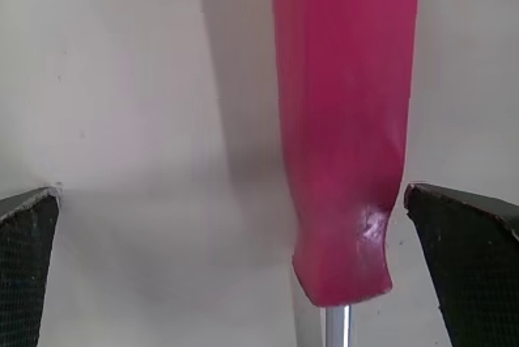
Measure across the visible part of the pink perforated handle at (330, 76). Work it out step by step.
Actual size ≈ 2.1 cm
Endpoints: (279, 76), (411, 76)
Size in pixels = 411 - 279 = 132 px
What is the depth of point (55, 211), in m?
0.095
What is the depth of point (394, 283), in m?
0.117
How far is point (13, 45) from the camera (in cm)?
8.7
